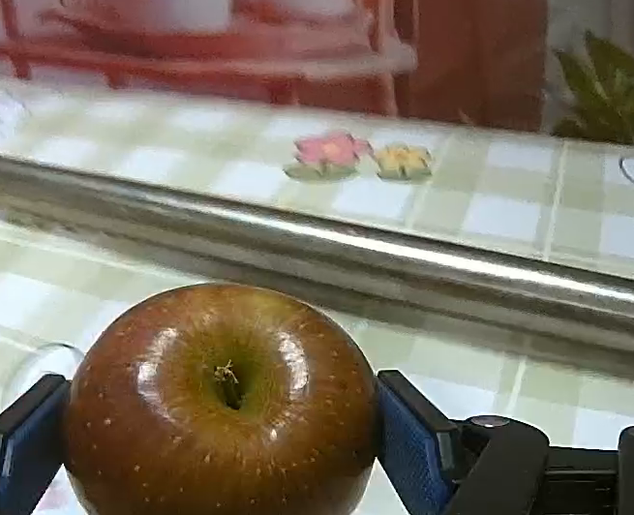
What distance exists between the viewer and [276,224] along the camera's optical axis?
0.303 meters

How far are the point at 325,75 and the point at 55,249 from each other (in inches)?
13.98

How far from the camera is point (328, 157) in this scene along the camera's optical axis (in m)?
0.398

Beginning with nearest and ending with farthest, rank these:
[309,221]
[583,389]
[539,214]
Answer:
[583,389], [309,221], [539,214]

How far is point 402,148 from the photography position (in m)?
0.400

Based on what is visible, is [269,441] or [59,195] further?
[59,195]

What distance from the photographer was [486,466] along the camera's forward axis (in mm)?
89

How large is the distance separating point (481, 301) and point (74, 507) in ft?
0.542

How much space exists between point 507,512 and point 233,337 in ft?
0.220

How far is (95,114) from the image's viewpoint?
469 mm

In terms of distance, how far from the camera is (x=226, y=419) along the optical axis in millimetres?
118

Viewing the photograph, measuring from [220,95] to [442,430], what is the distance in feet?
1.969

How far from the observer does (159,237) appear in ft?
1.076

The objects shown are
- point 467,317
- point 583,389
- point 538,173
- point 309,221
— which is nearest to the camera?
point 583,389

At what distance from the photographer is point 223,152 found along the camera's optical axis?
1.346ft

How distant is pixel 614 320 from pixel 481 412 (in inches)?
2.32

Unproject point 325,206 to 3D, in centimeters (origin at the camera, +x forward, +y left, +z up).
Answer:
(35.9, -0.4, 2.5)

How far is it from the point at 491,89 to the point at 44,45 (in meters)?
0.450

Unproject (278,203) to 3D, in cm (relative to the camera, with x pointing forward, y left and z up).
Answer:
(36.4, 1.9, 2.7)

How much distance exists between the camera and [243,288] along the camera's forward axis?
140 millimetres

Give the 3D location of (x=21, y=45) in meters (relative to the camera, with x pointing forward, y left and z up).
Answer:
(0.700, 0.310, 0.224)

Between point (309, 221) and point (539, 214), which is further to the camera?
point (539, 214)

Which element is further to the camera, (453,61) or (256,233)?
(453,61)
